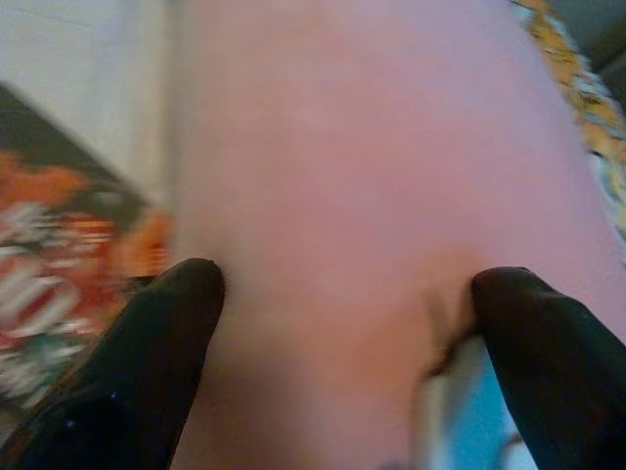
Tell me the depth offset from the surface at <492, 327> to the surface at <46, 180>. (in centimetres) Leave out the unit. 8.4
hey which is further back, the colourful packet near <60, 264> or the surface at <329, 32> colourful packet near <60, 264>
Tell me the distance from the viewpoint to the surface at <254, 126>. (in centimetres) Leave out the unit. 12.0
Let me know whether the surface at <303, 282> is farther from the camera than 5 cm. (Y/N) Y
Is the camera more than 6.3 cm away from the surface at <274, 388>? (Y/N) Y
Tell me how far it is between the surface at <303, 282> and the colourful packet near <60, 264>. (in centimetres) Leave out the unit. 11.9
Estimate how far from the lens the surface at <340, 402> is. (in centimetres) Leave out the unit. 8.7
